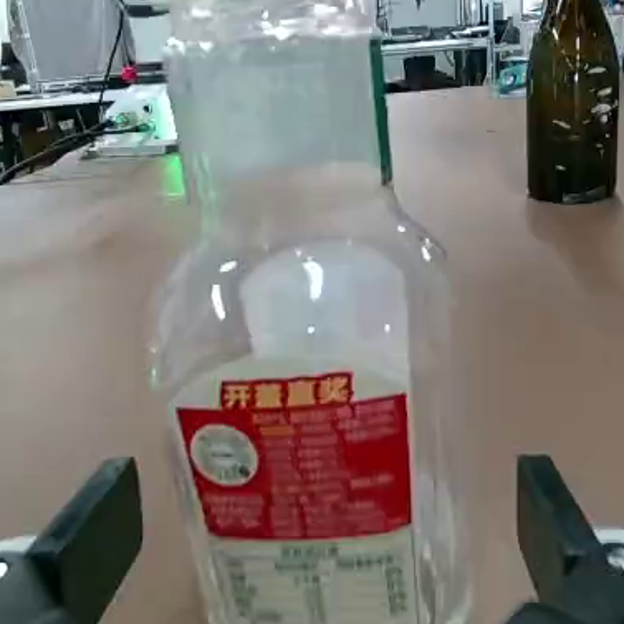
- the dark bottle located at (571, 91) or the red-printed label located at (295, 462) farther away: the dark bottle
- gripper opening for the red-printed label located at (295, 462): 3.9 cm
